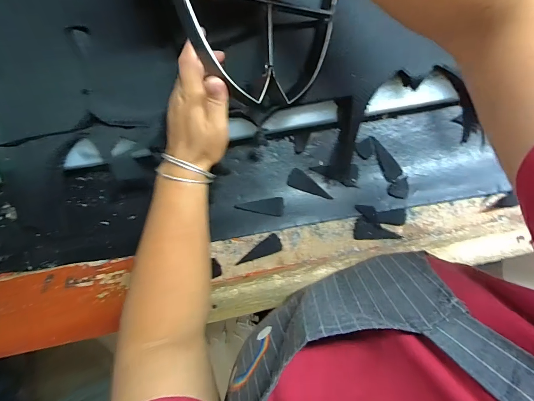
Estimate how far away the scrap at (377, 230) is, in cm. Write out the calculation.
Edges: (353, 237), (401, 236)
Physical size ≈ 7.0 cm
Apparent size = √((401 − 353)² + (237 − 236)²) = 48 px
Focal length ≈ 310 px
Depth = focal length × physical size / apparent size = 310 × 7.0 / 48 = 45.2 cm
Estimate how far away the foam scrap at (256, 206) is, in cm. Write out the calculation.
Edges: (234, 206), (284, 206)
Physical size ≈ 7.3 cm
Apparent size = 284 − 234 = 50 px
Depth = focal length × physical size / apparent size = 310 × 7.3 / 50 = 45.3 cm
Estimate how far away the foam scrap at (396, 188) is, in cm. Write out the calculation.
Edges: (386, 188), (409, 188)
Physical size ≈ 3.3 cm
Apparent size = 409 − 386 = 23 px
Depth = focal length × physical size / apparent size = 310 × 3.3 / 23 = 44.5 cm
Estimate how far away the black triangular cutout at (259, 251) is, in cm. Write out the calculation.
Edges: (236, 265), (277, 234)
Physical size ≈ 7.3 cm
Apparent size = √((277 − 236)² + (265 − 234)²) = 51 px
Depth = focal length × physical size / apparent size = 310 × 7.3 / 51 = 44.4 cm
